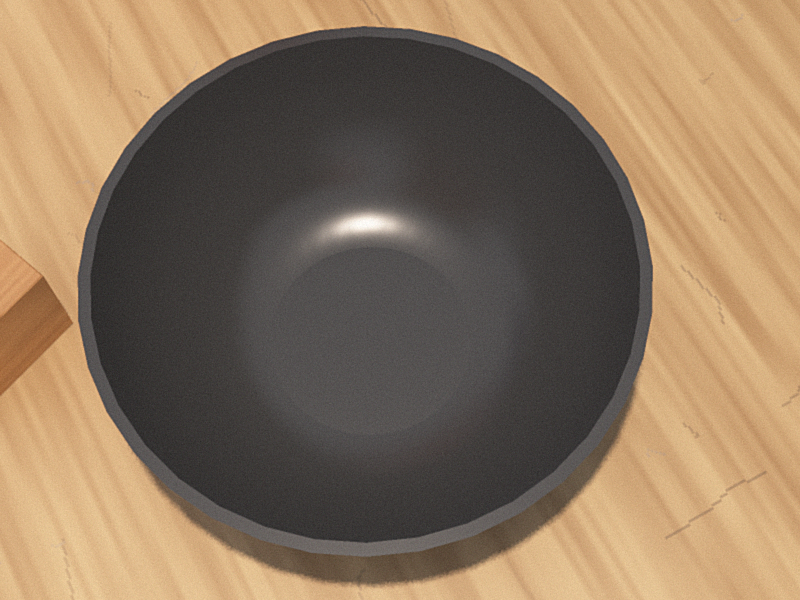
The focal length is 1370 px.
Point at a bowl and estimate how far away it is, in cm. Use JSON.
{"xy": [365, 291], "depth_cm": 36.8}
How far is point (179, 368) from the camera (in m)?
0.346
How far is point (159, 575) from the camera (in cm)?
34.3
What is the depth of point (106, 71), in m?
0.399
